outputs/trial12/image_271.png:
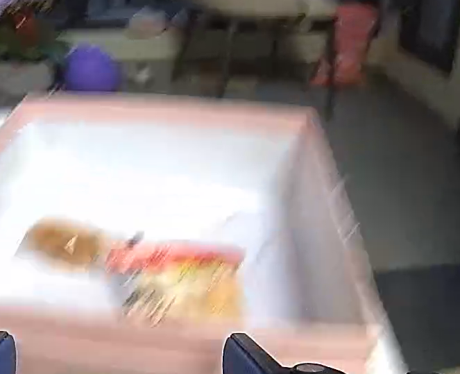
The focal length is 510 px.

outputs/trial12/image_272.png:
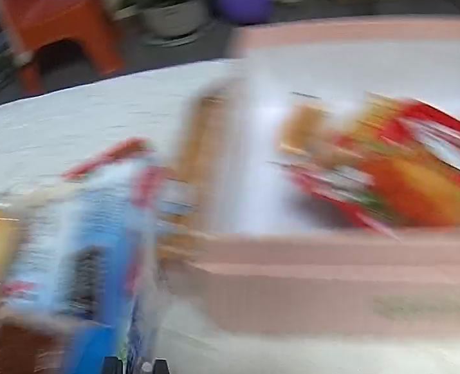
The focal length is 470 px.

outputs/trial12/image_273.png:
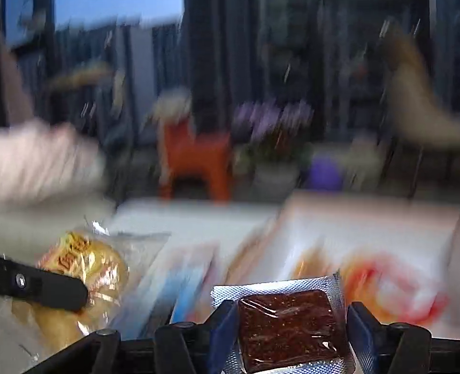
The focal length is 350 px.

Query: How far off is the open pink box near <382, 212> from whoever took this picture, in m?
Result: Along the camera's viewing axis, the open pink box near <382, 212> is 0.37 m out.
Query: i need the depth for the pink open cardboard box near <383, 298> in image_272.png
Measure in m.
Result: Measured from the camera, the pink open cardboard box near <383, 298> in image_272.png is 0.19 m away.
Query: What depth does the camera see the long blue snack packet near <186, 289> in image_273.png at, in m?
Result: The camera sees the long blue snack packet near <186, 289> in image_273.png at a depth of 0.34 m.
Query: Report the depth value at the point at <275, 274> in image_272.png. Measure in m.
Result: The z-distance from the camera to the point at <275, 274> in image_272.png is 0.18 m.
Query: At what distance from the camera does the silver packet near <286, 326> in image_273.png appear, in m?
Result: The silver packet near <286, 326> in image_273.png has a depth from the camera of 0.12 m.
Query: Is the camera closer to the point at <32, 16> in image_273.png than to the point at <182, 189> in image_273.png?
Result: No
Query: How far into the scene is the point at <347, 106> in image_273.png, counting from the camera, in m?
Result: The point at <347, 106> in image_273.png sits 2.25 m from the camera.
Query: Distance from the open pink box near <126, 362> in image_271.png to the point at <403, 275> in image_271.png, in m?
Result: The segment joining the point at <403, 275> in image_271.png and the open pink box near <126, 362> in image_271.png has a length of 1.11 m.
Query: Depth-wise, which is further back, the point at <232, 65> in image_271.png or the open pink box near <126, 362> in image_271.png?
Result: As for the point at <232, 65> in image_271.png and the open pink box near <126, 362> in image_271.png, the farther away is the point at <232, 65> in image_271.png.
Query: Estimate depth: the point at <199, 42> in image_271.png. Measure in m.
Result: The depth of the point at <199, 42> in image_271.png is 2.06 m.
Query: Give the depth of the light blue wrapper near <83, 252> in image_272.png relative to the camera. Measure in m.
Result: The light blue wrapper near <83, 252> in image_272.png sits 0.26 m from the camera.
